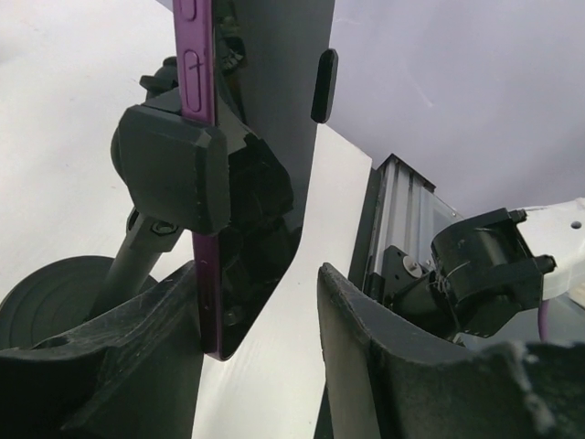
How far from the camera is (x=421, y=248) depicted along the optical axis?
0.54 m

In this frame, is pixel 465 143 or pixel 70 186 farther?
pixel 465 143

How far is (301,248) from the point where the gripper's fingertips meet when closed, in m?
0.26

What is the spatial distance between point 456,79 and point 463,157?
4.86 inches

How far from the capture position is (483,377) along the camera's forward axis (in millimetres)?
35

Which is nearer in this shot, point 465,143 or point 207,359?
point 207,359

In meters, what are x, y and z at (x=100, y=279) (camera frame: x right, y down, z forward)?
(-0.134, 0.042, 0.268)

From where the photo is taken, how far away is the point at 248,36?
0.277 feet

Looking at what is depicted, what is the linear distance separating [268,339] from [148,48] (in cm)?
37.4

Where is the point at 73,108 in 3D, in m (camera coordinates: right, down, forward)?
(-0.201, -0.102, 0.354)

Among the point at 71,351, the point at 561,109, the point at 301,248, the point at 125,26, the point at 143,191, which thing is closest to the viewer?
the point at 71,351

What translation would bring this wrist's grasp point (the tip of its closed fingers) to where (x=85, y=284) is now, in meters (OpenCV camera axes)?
(-0.129, 0.026, 0.111)

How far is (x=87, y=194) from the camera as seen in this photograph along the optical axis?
31.0cm

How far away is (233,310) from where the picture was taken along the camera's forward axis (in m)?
0.12

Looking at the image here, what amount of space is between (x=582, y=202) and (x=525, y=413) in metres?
0.36

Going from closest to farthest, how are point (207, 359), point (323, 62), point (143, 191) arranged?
point (143, 191)
point (323, 62)
point (207, 359)

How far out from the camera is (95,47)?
0.42 meters

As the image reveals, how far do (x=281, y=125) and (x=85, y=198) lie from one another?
0.822 feet

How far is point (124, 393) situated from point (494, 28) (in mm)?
590

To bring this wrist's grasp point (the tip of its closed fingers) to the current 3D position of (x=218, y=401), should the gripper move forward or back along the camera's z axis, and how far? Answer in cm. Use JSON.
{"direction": "forward", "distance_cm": 12.3}

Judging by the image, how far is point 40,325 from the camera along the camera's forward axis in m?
0.23

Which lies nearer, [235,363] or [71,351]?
[71,351]

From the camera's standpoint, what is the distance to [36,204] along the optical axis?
28.1cm

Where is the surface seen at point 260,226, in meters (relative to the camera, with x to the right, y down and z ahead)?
(-0.010, 0.002, 0.119)

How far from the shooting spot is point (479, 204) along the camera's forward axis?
26.00 inches

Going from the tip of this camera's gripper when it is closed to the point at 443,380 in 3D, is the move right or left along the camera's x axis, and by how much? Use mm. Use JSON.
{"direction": "right", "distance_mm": 27}

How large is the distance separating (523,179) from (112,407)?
68.0cm
